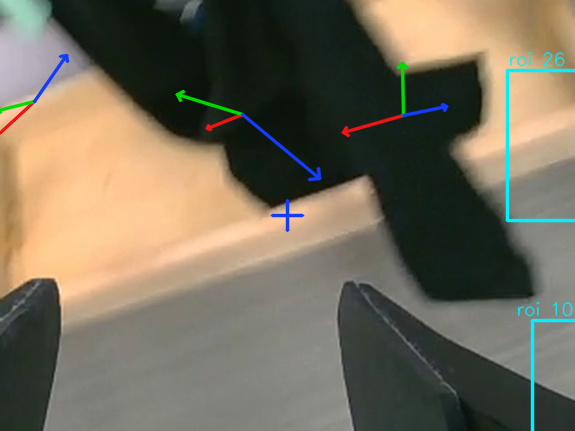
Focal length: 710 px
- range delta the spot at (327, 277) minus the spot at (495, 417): 512 mm
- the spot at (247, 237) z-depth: 577 mm
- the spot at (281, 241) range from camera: 592 mm
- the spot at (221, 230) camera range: 583 mm
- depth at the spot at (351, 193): 563 mm
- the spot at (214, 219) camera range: 640 mm
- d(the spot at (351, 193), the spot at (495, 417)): 484 mm
